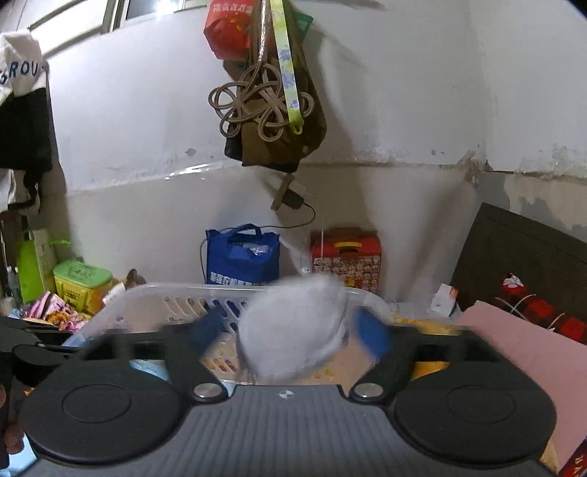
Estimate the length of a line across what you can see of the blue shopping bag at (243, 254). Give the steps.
Physical size ≈ 24.3 cm
Endpoints: (207, 254), (279, 254)
Size in the image = 279 − 207 = 72 px
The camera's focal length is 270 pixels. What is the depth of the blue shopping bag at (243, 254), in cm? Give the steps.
Depth = focal length × physical size ÷ size in the image = 270 × 24.3 ÷ 72 = 91.1 cm
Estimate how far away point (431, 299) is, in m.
1.085
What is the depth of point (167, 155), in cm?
88.4
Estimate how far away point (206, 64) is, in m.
0.792
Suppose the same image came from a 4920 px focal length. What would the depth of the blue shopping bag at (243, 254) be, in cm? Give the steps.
Depth = focal length × physical size ÷ size in the image = 4920 × 24.3 ÷ 72 = 1660.5 cm
